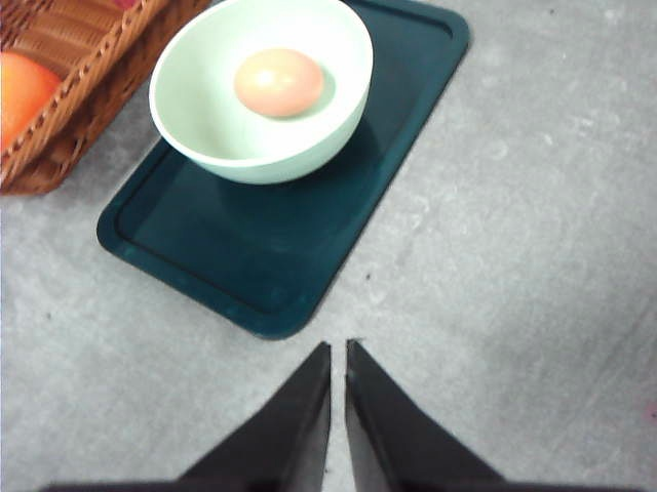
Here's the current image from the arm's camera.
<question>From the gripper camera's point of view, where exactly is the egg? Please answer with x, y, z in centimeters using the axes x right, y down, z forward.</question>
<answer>(-3.6, -10.2, 29.0)</answer>
